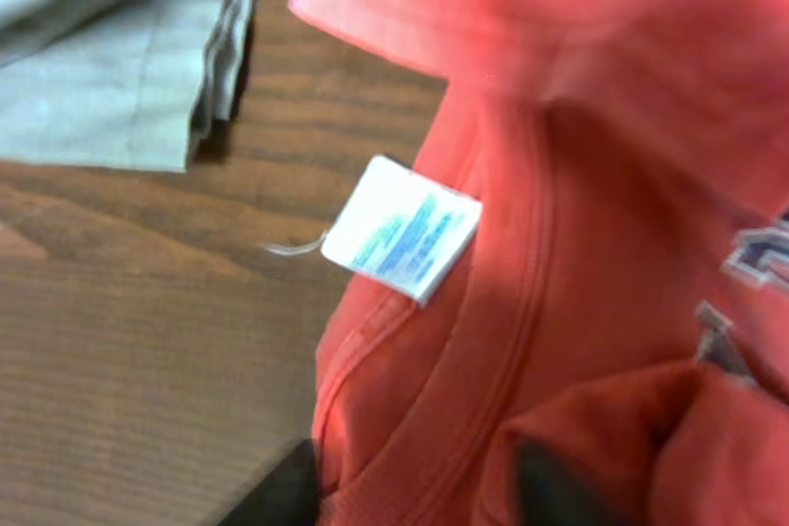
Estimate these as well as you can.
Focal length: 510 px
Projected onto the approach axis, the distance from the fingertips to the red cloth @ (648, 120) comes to 6.8 cm.
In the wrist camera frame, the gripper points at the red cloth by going up.
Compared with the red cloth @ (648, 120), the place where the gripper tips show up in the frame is lower.
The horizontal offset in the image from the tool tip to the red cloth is 6.1 cm to the right.
